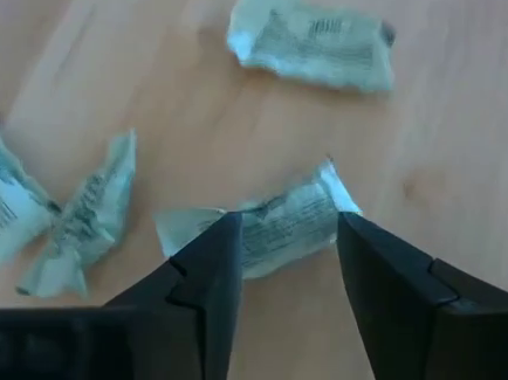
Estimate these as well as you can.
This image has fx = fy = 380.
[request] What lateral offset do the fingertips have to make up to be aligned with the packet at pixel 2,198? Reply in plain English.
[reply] Should be 93 millimeters left.
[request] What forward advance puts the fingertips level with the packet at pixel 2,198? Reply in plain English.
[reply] Something like 13 millimeters.
